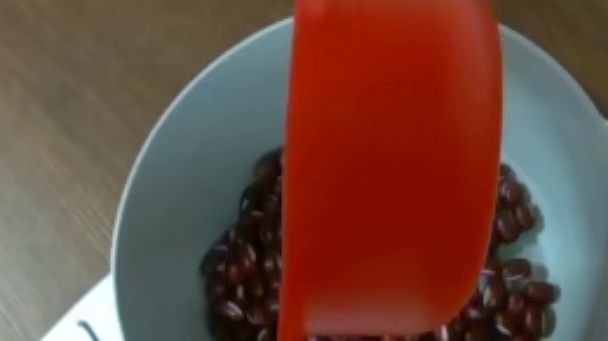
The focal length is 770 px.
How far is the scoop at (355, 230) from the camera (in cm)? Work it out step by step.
Physical size ≈ 2.6 cm
Endpoints: (282, 226), (488, 238)
Size in pixels = √((488 − 282)² + (238 − 226)²) = 206 px
Depth = focal length × physical size / size in pixels = 770 × 2.6 / 206 = 9.7 cm
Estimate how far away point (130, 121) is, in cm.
30.5
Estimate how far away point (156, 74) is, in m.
0.307
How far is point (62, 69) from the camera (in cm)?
32.2
